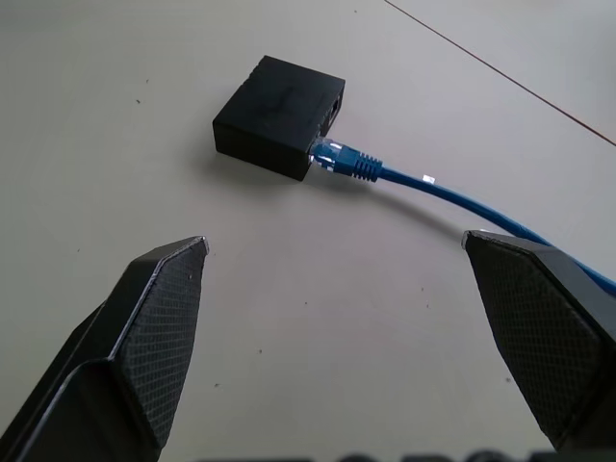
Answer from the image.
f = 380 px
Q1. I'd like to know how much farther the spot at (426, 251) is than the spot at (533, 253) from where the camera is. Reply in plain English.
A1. Close to 7.9 cm.

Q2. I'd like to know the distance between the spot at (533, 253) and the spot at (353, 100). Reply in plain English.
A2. That's roughly 15.1 cm.

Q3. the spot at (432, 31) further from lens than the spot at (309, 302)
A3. yes

